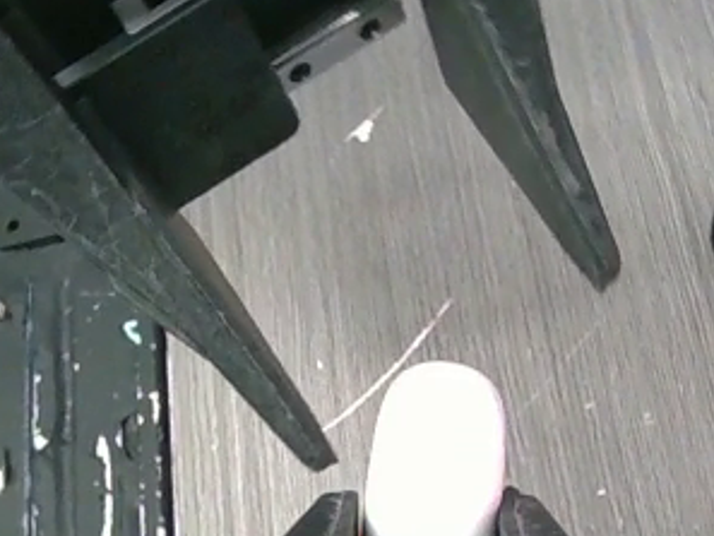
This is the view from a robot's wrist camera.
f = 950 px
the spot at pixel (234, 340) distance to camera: 7 in
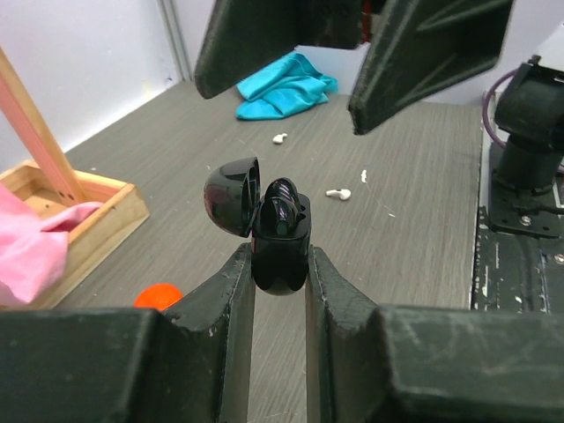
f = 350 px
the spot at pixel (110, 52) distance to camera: 29 in
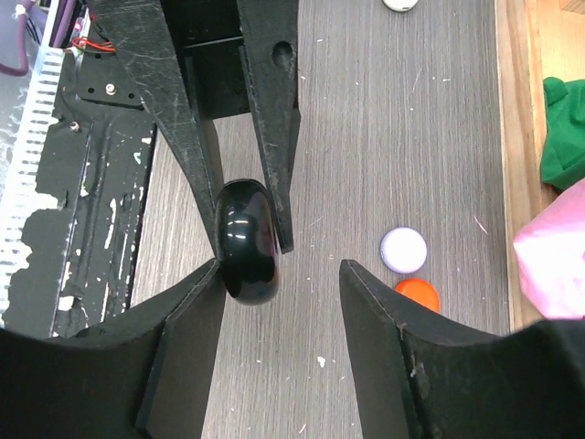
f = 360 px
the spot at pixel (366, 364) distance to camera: 4 in
